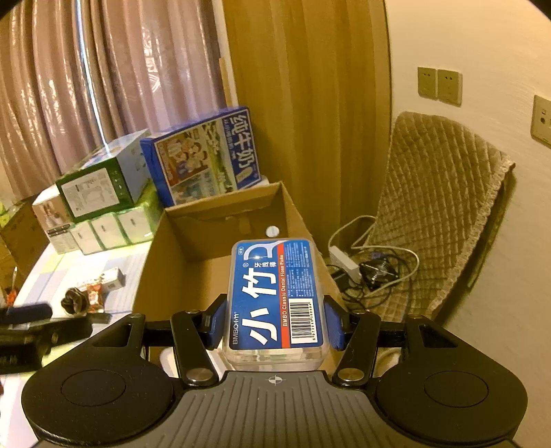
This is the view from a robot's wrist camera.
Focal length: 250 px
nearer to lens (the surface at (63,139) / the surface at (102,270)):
The surface at (102,270)
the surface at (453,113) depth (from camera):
18.9 inches
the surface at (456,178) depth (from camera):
18.9 inches
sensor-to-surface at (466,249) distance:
18.4 inches
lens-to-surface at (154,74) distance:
43.8 inches
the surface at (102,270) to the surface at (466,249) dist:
33.2 inches
